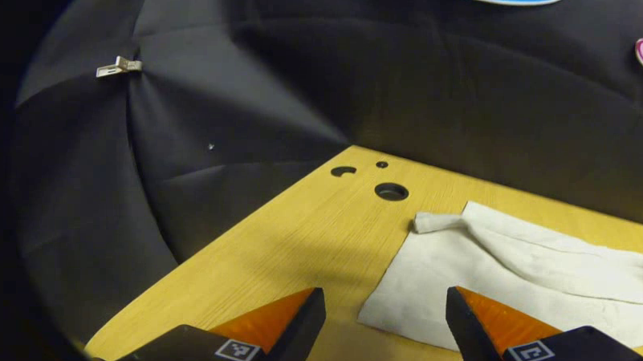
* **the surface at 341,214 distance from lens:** 0.33 metres
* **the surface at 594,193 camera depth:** 0.26 metres
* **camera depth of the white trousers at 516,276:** 0.20 metres
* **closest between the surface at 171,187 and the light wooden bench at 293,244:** the light wooden bench at 293,244
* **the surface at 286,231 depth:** 0.30 metres
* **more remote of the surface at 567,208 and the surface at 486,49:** the surface at 567,208
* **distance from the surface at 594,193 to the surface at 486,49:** 0.36 metres
